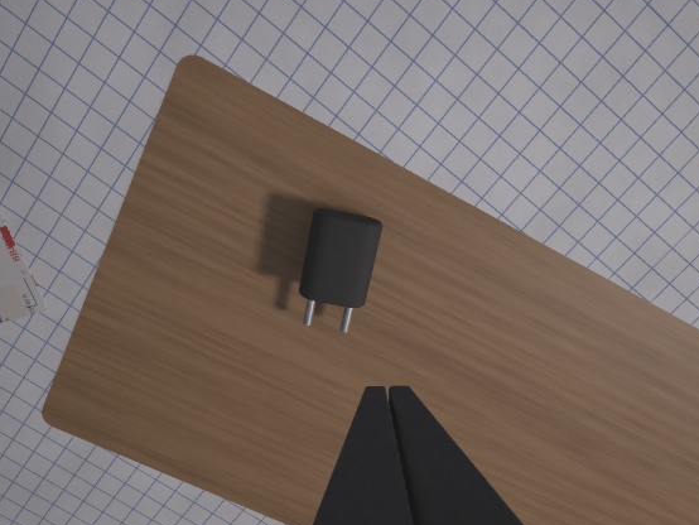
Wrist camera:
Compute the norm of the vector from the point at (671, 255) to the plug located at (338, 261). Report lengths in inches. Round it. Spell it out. Seven inches.
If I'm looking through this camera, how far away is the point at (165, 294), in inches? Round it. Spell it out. Nine inches.
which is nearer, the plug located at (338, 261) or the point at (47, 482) The plug located at (338, 261).
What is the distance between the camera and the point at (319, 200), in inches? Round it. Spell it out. Eight inches.
